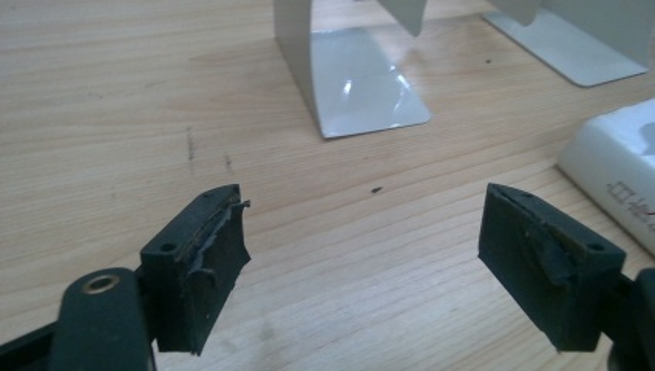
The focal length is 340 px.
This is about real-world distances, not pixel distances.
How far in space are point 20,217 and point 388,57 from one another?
0.27m

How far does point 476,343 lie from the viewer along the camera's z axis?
0.15m

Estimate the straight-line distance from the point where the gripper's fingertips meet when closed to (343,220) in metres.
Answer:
0.07

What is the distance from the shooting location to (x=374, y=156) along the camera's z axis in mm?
215

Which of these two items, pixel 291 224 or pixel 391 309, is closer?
pixel 391 309

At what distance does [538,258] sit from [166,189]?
0.590 feet

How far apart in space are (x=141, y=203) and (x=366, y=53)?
0.21 m

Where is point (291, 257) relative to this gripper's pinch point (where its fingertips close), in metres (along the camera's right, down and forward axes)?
(-0.028, 0.029, 0.056)

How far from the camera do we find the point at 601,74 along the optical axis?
29.1 cm

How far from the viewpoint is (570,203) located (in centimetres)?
20.2

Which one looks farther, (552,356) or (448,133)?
(448,133)

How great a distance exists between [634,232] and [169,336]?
232mm

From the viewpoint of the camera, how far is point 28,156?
195 millimetres

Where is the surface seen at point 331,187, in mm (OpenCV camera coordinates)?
(2, 1, 198)

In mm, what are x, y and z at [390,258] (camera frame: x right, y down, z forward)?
(32, 38, 172)

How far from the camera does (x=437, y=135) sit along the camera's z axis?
0.23 metres

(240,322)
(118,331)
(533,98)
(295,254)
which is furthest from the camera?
(533,98)

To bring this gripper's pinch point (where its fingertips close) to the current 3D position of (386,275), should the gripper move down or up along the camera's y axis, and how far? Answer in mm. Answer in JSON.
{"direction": "down", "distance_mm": 37}

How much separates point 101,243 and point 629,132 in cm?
28.7

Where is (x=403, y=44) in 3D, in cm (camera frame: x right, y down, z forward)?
(6.9, -12.9, 30.4)

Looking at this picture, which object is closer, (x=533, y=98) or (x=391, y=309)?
(x=391, y=309)

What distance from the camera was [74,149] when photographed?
0.20 metres

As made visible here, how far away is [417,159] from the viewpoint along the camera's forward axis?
216 mm

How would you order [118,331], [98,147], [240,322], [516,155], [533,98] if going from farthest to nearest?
[533,98] > [516,155] > [98,147] > [240,322] > [118,331]

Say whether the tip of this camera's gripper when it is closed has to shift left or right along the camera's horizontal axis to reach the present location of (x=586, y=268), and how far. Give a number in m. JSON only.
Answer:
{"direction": "right", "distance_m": 0.041}

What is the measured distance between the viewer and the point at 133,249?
0.17 m

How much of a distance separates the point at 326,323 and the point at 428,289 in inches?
2.08
